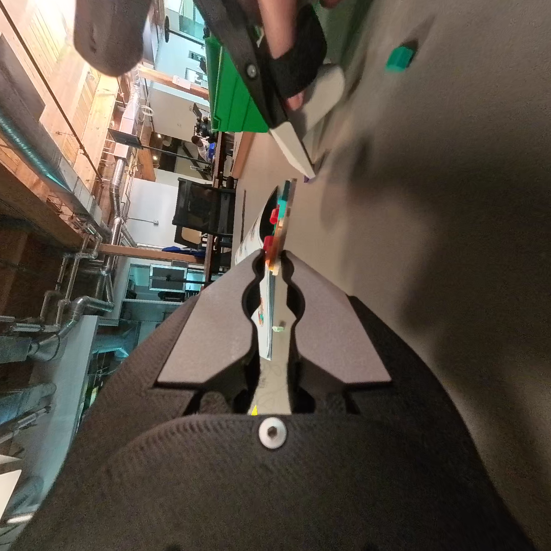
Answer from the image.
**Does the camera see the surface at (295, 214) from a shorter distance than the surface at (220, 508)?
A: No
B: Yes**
A

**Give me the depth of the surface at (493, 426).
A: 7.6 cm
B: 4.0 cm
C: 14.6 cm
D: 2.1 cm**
A

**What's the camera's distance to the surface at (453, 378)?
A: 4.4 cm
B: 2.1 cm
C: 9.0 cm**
C

